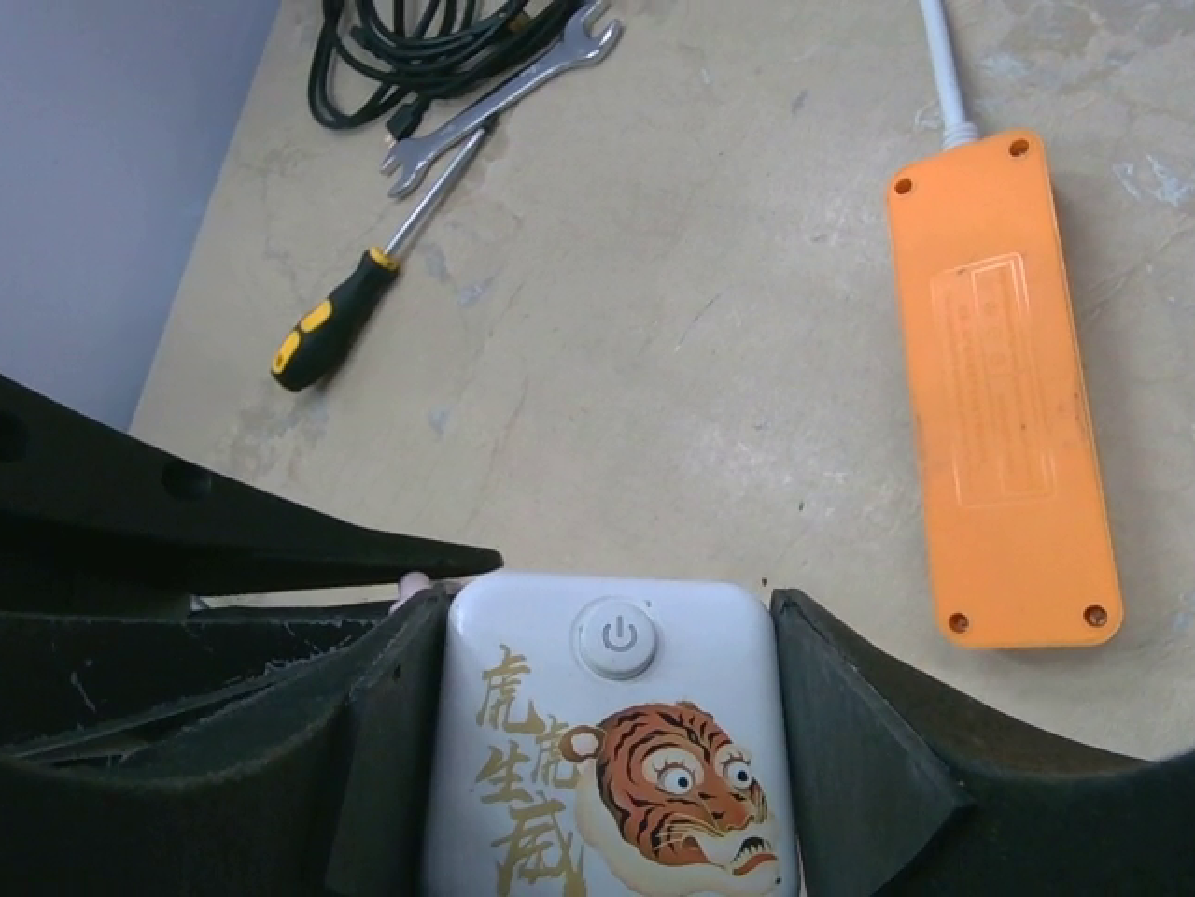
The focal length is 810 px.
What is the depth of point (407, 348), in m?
0.452
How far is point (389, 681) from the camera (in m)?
0.105
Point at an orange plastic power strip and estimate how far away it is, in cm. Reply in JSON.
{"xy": [1026, 587], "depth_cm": 23.1}
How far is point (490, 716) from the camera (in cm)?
12.6
